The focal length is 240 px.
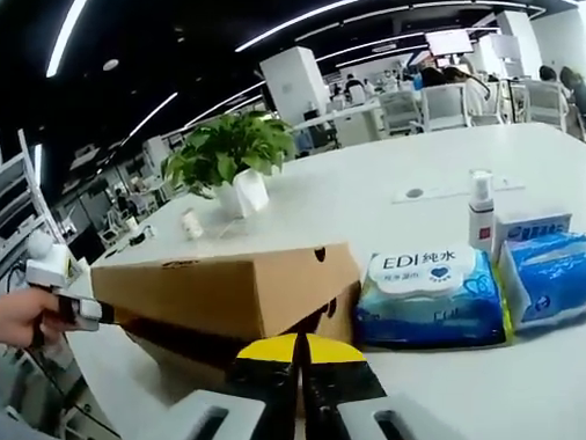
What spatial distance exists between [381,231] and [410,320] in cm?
22.7

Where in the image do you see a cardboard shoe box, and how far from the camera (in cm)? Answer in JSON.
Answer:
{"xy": [226, 291], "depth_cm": 10.7}

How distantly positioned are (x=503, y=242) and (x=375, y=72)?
22.053 feet

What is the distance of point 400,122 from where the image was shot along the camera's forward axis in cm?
267.7

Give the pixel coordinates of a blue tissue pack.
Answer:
(557, 275)

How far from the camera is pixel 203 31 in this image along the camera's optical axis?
8.709ft

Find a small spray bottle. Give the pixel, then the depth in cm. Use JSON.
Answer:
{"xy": [481, 210], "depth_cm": 20.7}

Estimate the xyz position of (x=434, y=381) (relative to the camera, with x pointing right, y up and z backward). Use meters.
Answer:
(0.123, -0.143, -0.153)

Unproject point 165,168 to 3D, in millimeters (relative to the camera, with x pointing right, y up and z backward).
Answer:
(-351, 141, -595)

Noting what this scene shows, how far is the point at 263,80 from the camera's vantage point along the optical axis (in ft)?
17.430

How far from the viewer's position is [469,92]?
158.8cm

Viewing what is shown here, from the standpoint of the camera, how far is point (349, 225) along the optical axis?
0.455 metres

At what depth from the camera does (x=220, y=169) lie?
21.24 inches

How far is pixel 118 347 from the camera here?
1.114 feet

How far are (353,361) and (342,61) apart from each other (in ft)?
22.877

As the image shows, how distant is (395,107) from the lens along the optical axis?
2622mm

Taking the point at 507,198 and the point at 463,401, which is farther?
the point at 507,198

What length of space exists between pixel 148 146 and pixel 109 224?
2.240 metres

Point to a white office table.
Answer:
[565, 385]

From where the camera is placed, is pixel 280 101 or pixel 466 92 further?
pixel 280 101

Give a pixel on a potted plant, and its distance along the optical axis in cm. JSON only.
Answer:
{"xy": [228, 163], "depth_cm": 54.8}

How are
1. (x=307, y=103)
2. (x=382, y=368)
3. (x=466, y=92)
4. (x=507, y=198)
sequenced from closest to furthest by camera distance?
(x=382, y=368) → (x=507, y=198) → (x=466, y=92) → (x=307, y=103)
